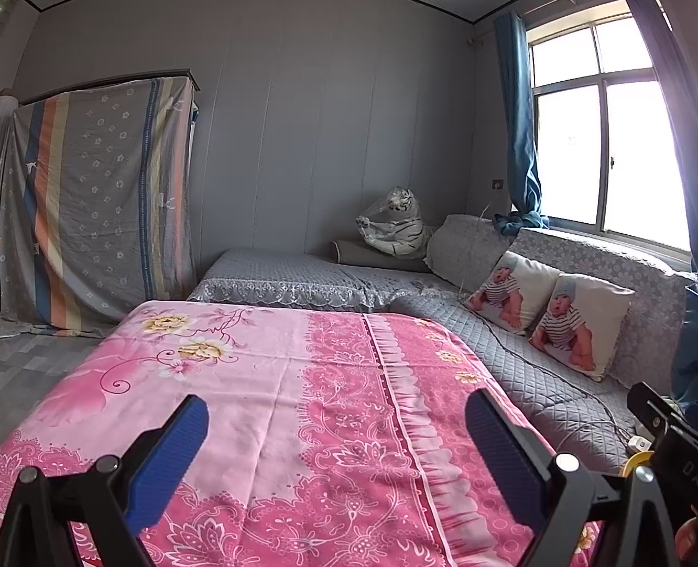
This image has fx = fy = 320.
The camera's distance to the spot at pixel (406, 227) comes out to 2.36 m.
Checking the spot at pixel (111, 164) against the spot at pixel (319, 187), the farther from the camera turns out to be the spot at pixel (319, 187).
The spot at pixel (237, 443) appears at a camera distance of 0.31 m.
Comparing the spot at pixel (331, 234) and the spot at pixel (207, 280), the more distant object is the spot at pixel (331, 234).
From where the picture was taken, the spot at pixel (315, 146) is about 2.28 m away.
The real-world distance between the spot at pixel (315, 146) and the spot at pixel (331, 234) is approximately 0.70 m.
